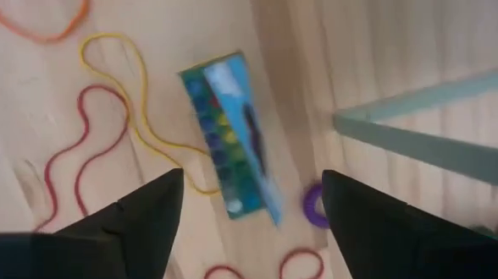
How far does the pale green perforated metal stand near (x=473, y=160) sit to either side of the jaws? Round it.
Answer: 7 centimetres right.
